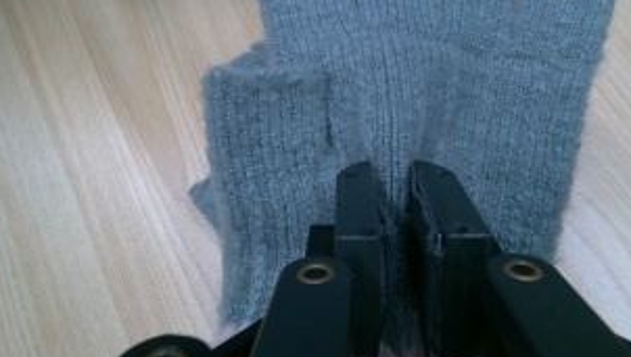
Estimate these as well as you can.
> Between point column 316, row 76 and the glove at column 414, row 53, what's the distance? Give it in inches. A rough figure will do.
1 inch
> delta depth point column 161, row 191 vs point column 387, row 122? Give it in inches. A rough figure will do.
3 inches
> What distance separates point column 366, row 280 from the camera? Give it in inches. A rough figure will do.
3 inches
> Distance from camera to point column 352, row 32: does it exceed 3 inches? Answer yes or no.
yes
